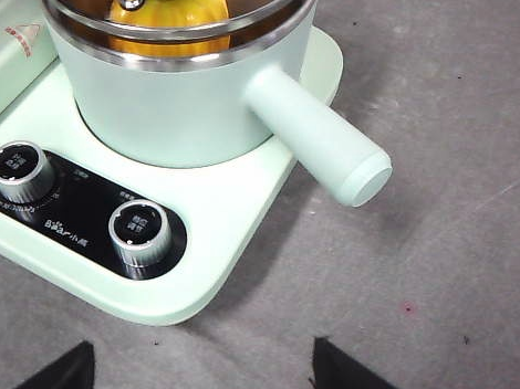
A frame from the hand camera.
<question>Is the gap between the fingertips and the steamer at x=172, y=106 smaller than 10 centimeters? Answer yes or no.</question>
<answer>no</answer>
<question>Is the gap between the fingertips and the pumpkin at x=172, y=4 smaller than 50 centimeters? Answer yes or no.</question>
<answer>yes</answer>
